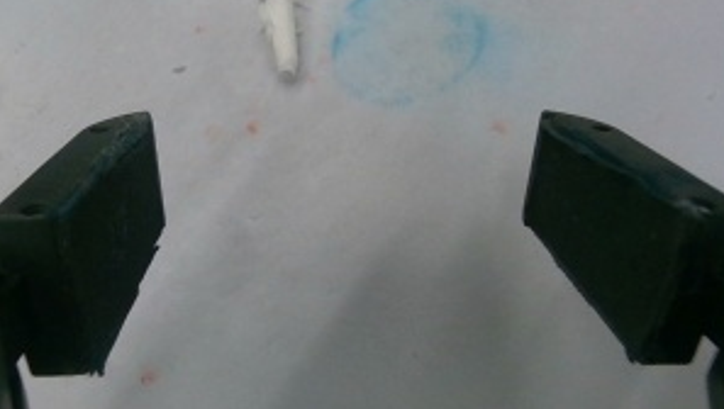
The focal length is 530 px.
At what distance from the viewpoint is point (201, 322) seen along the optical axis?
0.136 m

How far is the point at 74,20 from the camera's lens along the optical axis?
8.17 inches

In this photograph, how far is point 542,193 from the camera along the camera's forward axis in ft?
0.280

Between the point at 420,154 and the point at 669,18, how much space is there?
7.1cm

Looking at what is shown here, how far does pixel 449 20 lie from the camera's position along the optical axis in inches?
6.13

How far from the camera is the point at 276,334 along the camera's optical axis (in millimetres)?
129

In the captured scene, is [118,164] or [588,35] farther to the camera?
[588,35]

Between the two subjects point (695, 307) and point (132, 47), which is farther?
point (132, 47)

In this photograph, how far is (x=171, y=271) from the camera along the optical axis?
14.5cm

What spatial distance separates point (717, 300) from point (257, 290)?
0.099m

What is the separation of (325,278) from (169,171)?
0.211ft

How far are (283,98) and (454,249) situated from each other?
7.1 cm

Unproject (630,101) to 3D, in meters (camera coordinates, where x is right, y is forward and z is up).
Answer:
(0.064, 0.132, 0.025)

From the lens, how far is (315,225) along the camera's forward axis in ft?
0.457

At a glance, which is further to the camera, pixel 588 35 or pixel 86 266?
pixel 588 35

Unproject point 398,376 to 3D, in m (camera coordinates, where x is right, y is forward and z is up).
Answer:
(0.008, 0.119, -0.038)

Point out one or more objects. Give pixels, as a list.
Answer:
- smudged blue ring (410, 40)

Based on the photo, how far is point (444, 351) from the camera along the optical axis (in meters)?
0.119
